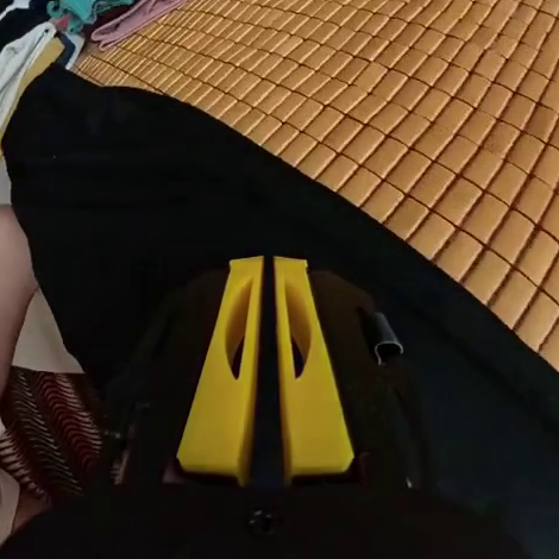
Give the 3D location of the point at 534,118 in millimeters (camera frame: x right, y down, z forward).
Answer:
(208, -125, 204)

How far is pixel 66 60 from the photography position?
1.698 ft

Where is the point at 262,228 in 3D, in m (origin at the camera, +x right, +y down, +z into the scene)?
(-0.013, -0.038, 0.247)

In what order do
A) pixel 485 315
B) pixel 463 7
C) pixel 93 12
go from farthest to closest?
pixel 93 12
pixel 463 7
pixel 485 315

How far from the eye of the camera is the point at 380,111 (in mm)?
265

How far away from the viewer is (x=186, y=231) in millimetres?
266

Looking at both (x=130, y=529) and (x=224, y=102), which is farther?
(x=224, y=102)

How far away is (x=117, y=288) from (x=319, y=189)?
0.196 meters

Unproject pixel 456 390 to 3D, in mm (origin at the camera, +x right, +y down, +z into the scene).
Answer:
(107, 68, 182)

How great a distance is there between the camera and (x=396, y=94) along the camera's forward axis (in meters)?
0.261

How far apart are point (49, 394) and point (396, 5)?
0.781 meters

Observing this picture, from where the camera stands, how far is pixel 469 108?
22.8 cm

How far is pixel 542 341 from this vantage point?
17.7 cm

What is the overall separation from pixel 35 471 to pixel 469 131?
2.058ft

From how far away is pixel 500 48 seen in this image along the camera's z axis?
8.97 inches

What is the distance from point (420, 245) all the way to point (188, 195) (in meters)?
0.192

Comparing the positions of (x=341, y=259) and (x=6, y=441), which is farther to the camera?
(x=6, y=441)

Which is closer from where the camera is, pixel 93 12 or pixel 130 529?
pixel 130 529

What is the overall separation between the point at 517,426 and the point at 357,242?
161 millimetres

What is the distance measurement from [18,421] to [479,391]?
58.1 centimetres

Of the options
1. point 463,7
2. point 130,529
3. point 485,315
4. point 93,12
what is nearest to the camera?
point 130,529

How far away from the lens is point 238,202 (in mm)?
258

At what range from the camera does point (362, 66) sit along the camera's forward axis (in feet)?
0.919
